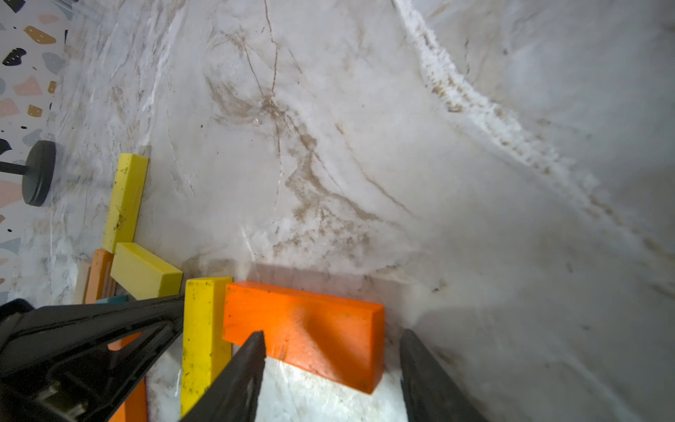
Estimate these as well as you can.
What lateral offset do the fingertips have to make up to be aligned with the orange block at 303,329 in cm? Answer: Should be 1.4 centimeters left.
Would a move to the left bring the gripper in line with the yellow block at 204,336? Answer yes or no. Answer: Yes.
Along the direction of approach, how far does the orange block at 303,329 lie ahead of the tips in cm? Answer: Approximately 1.0 centimeters.
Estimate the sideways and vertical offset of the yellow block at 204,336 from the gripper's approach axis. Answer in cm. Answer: To line the gripper up with the yellow block at 204,336 in its own frame, it should move 7.6 centimeters left and 3.6 centimeters down.
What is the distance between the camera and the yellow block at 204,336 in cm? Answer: The camera is 13.8 centimeters from the yellow block at 204,336.
